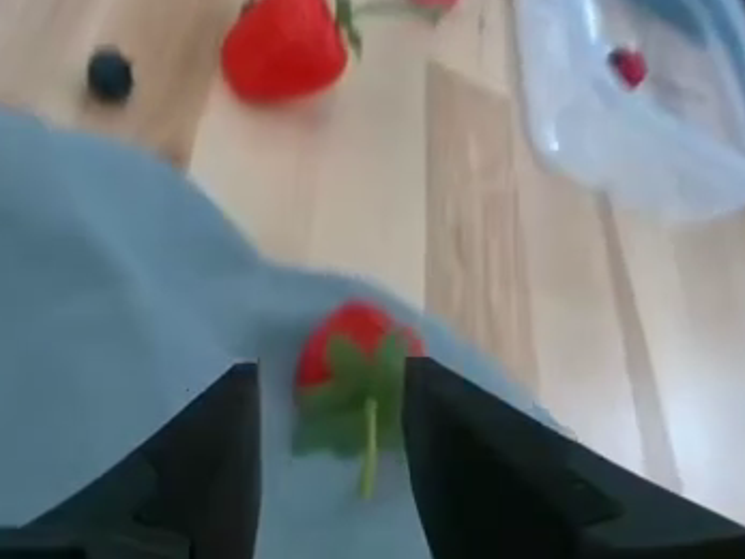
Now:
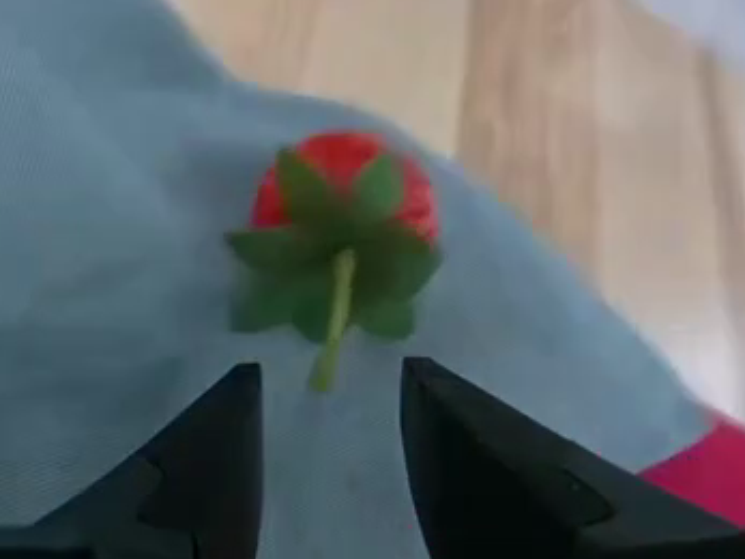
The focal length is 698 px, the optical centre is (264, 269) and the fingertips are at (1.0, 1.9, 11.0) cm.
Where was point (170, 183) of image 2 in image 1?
[235, 351]
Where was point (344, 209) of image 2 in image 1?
[367, 366]
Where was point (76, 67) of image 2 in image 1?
[165, 265]
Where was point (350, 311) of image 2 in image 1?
[377, 439]
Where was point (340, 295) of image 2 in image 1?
[371, 431]
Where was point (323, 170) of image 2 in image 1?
[352, 342]
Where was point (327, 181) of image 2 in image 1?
[353, 347]
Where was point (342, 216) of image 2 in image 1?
[370, 375]
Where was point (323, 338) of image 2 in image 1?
[360, 460]
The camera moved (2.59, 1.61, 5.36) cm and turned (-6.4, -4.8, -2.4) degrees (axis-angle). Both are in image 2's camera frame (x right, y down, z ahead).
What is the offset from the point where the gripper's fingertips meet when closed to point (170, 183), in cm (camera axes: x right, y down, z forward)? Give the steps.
Match in image 1: (235, 351)
Lens distortion: small
Without the rotation = (235, 351) rotated by (6.4, 4.8, 2.4) degrees = (292, 273)
Parallax in x = 292 - 170 = 122 px
Pixels from centre = 292 - 264 = 28 px
Depth = (focal length · move right - pixels from centre · move ahead) / parallax = (698 · 2.59 - 28 · 5.36) / 122 = (1807.82 - 150.08) / 122 = 1657.74 / 122 = 13.6 cm
Right of the camera = (x - centre x) · depth / focal length = (170 - 264) · 13.6 / 698 = -1.8 cm
Down from the camera = (y - centre y) · depth / focal length = (183 - 269) · 13.6 / 698 = -1.7 cm
From the fingertips = (right, down, depth) - fingertips = (-1.8, -1.7, 13.6) - (1.0, 1.9, 11.0) = (-2.8, -3.6, 2.6) cm
Is that point where the fingertips would close? no
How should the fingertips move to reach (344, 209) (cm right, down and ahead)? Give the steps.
Match in image 1: (367, 366)
Lens distortion: small
Without the rotation = (367, 366) rotated by (6.4, 4.8, 2.4) degrees = (424, 294)
Parallax in y = 294 - 209 = 85 px
Pixels from centre = 294 - 269 = 25 px
Depth = (focal length · move down - pixels from centre · move ahead) / parallax = (698 · 1.61 - 25 · 5.36) / 85 = (1123.78 - 134) / 85 = 989.78 / 85 = 11.6 cm
Right of the camera = (x - centre x) · depth / focal length = (344 - 264) · 11.6 / 698 = 1.3 cm
Down from the camera = (y - centre y) · depth / focal length = (209 - 269) · 11.6 / 698 = -1.0 cm
From the fingertips = (right, down, depth) - fingertips = (1.3, -1.0, 11.6) - (1.0, 1.9, 11.0) = (0.3, -2.9, 0.6) cm
Is that point where the fingertips would close? no
